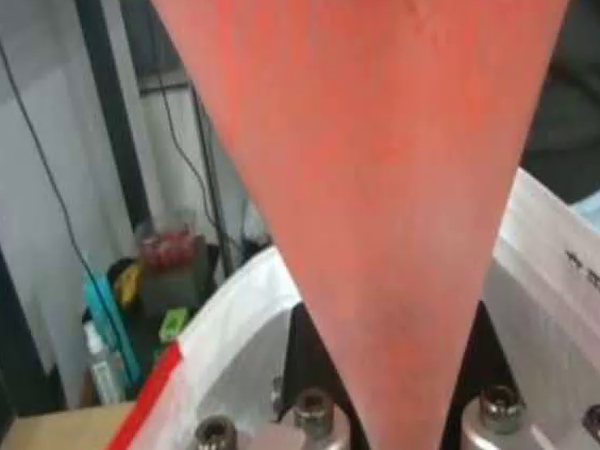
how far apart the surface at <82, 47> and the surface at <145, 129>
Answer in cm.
approximately 43.0 centimeters

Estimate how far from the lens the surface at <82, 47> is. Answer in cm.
approximately 118.2 centimeters

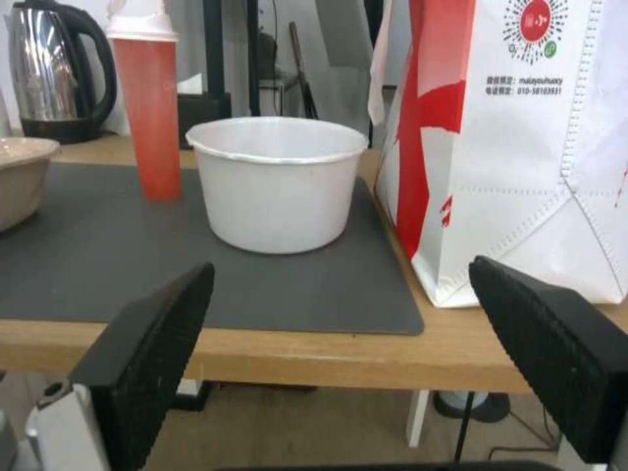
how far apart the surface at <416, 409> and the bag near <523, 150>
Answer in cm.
approximately 96.2 centimeters

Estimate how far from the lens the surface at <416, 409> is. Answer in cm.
approximately 106.9 centimeters

